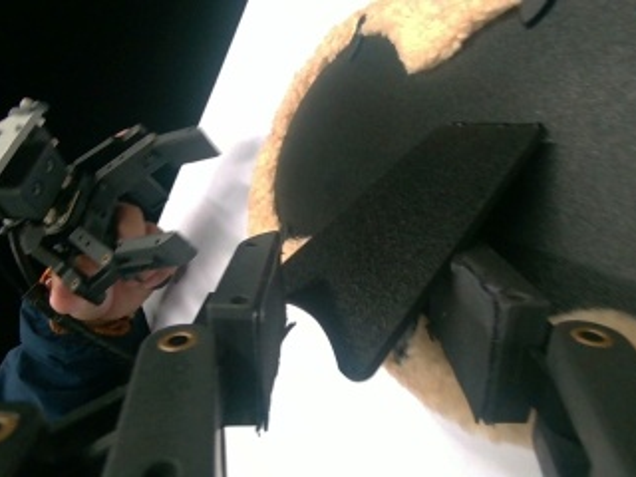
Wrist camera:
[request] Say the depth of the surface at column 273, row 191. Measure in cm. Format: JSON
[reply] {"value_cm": 20.6}
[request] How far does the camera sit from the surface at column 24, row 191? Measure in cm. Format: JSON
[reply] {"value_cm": 24.4}
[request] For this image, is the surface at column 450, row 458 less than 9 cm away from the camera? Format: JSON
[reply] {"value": false}
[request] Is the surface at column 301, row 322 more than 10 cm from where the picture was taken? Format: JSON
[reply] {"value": true}
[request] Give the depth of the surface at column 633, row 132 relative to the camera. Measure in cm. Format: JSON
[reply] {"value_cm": 8.8}
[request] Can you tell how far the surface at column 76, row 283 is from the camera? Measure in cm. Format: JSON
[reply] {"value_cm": 24.2}
